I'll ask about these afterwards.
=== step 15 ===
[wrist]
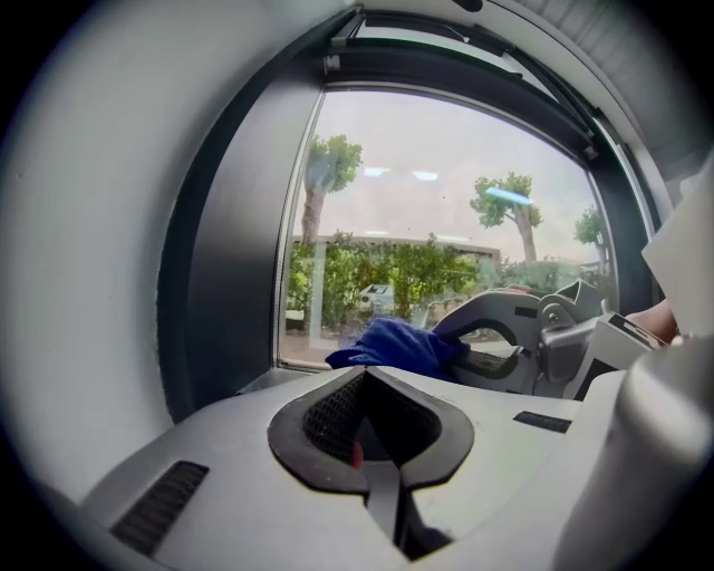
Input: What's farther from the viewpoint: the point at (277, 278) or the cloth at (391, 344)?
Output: the point at (277, 278)
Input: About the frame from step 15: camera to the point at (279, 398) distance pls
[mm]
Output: 64 mm
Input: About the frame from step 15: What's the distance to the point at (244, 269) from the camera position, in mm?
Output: 142 mm
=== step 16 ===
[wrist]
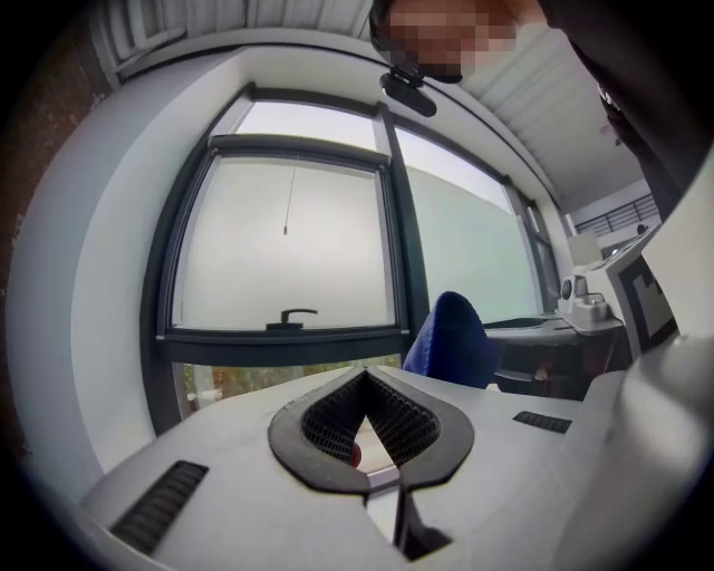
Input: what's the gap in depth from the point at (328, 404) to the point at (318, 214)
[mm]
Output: 553 mm
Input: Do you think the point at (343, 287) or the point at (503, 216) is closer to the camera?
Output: the point at (343, 287)
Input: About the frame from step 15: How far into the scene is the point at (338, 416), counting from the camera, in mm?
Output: 75 mm
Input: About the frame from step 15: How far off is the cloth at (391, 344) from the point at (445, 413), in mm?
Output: 88 mm
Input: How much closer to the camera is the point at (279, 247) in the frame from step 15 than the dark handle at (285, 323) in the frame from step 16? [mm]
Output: 308 mm
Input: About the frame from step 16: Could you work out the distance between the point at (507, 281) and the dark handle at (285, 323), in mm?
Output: 1376 mm
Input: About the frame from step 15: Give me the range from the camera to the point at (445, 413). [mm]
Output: 52 mm
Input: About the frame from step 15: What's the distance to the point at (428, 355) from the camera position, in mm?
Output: 135 mm
